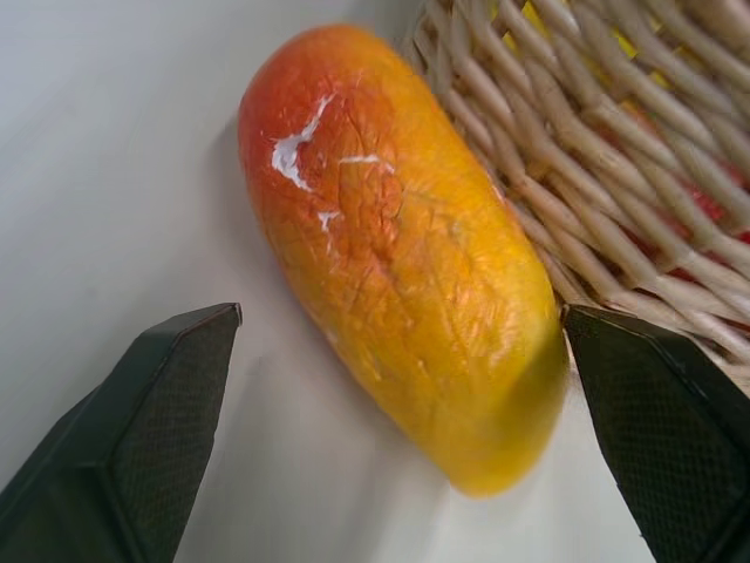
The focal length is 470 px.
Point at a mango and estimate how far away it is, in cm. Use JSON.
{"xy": [404, 251], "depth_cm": 8.6}
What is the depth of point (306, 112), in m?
0.091
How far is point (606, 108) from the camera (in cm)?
9.0
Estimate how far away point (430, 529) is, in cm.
11.8
